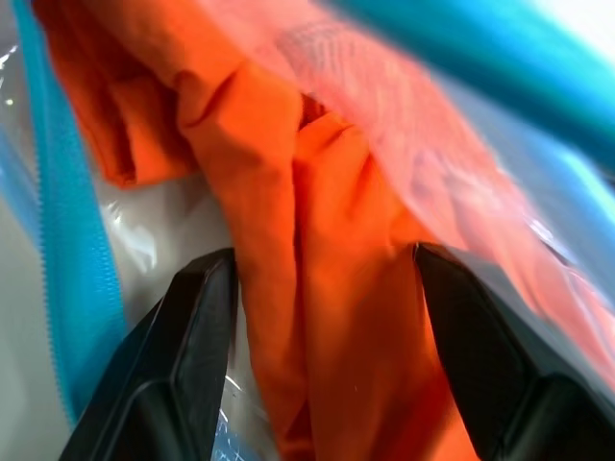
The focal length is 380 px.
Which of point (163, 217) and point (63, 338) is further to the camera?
point (163, 217)

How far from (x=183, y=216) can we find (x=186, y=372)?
1.80 inches

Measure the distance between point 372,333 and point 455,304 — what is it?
2.3cm

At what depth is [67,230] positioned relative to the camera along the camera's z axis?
76 mm

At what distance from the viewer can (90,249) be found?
78 mm

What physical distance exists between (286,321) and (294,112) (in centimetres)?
5.1

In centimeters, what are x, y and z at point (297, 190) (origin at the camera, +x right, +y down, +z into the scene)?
(-0.1, -1.0, 9.5)

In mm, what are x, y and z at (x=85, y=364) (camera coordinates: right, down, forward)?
(-40, 25, 70)

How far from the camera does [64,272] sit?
2.94 inches

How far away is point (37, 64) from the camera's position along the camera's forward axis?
78mm

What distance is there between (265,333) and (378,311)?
1.15 inches

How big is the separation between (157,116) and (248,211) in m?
0.030

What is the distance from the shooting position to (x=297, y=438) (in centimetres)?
9.4

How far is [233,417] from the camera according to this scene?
3.98 inches

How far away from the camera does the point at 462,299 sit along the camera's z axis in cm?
7.9

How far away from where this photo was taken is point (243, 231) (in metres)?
0.089

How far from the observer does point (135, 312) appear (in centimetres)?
9.4

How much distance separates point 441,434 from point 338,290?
0.135 ft

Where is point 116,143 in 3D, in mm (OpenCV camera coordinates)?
(-43, -20, 88)
